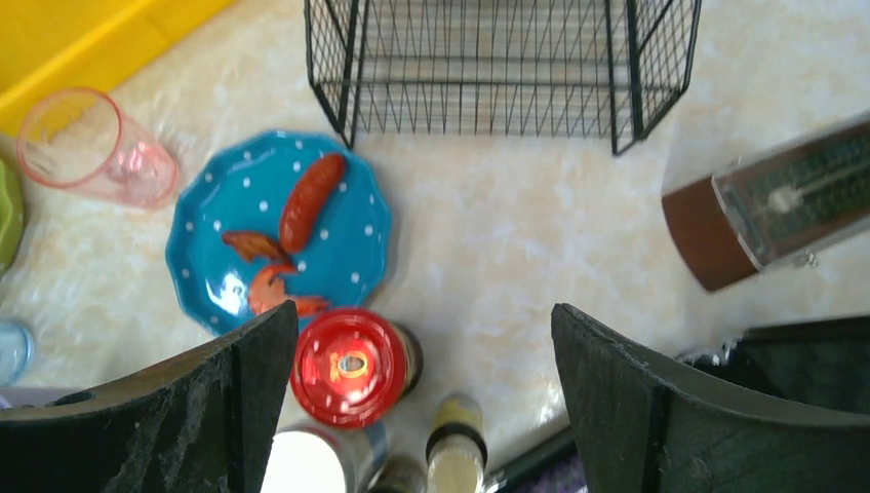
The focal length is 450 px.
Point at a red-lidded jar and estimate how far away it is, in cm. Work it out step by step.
Position in the image: (357, 362)
Edges: (326, 423), (380, 317)
Apparent size = sqrt((380 - 326)**2 + (423 - 317)**2) = 119 px
Physical size ~ 6.4 cm
Depth = focal length * physical size / apparent size = 450 * 6.4 / 119 = 24.2 cm
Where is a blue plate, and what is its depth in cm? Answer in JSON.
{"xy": [234, 199], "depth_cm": 40.6}
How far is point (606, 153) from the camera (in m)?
0.407
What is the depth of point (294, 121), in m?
0.431
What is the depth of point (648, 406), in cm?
8.3
